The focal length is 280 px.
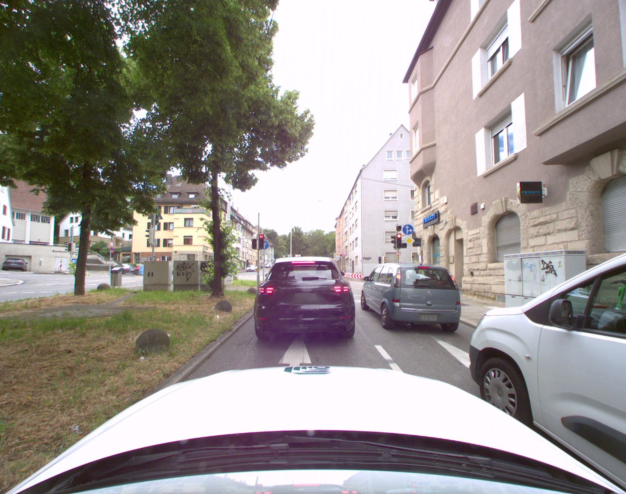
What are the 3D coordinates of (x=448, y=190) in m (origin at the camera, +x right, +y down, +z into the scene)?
(6.59, -2.70, 14.06)

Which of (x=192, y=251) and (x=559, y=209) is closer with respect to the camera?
(x=559, y=209)

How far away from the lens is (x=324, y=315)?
192 inches

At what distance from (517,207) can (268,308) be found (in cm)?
901

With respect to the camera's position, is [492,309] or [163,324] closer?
[492,309]

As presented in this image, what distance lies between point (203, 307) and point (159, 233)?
48665 mm

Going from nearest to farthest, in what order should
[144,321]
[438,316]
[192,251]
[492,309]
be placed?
[492,309]
[144,321]
[438,316]
[192,251]

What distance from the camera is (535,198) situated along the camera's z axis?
27.4 feet

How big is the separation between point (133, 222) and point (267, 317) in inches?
271

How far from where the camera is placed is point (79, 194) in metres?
9.13

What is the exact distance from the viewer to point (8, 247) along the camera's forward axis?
32631 mm

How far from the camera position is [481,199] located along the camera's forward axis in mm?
11442

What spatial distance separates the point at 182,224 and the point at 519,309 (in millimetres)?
50412

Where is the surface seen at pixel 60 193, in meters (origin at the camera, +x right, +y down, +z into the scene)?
(-7.98, -1.65, 8.65)

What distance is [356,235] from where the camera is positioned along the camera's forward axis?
139 feet

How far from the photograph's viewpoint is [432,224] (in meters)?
15.8

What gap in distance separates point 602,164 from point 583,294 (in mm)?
6872

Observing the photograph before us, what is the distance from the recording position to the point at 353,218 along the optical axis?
45384 millimetres

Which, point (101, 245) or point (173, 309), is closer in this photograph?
point (173, 309)

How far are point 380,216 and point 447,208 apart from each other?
22970 millimetres

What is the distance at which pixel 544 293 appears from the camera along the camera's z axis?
7.93ft

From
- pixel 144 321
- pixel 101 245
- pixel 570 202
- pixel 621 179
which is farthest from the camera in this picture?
pixel 101 245

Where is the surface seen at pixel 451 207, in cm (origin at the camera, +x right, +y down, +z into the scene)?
(661, -185, 1376)
